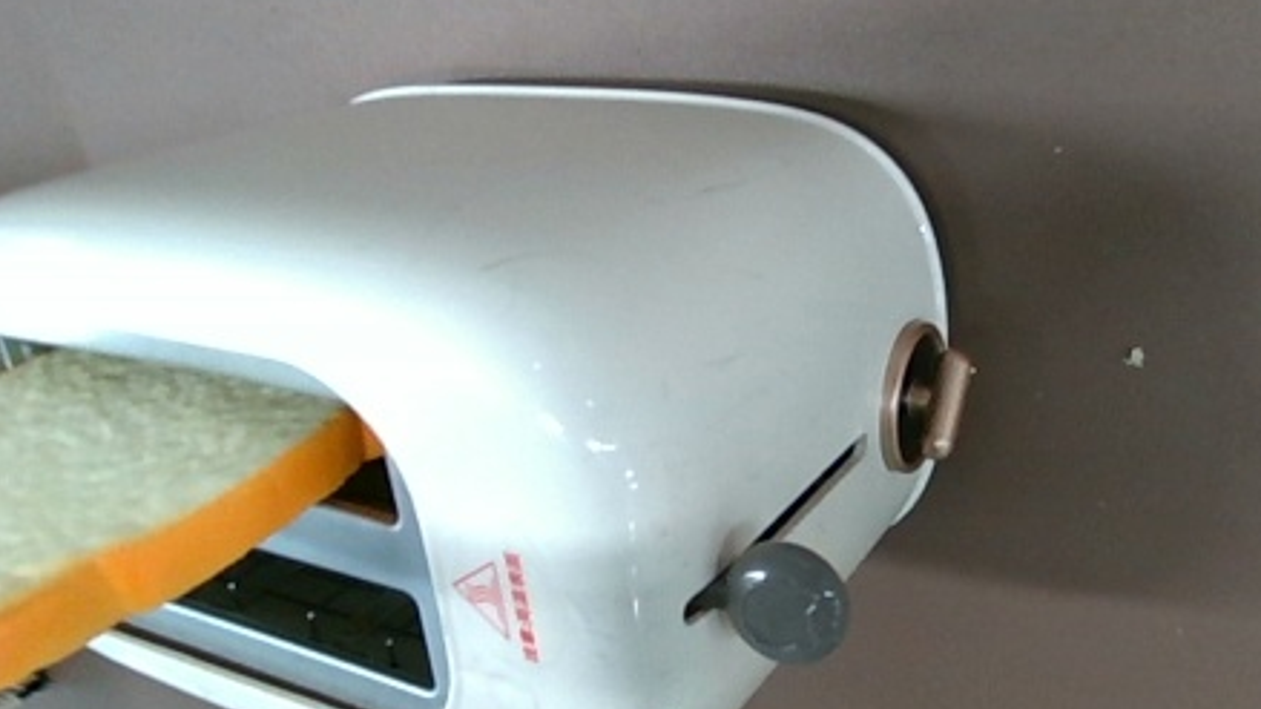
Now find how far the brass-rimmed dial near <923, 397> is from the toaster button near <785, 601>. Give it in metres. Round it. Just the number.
0.10
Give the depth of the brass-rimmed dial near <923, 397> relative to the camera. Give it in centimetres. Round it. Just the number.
28
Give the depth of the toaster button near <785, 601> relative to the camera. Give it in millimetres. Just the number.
199
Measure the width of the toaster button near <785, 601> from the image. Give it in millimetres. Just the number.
26
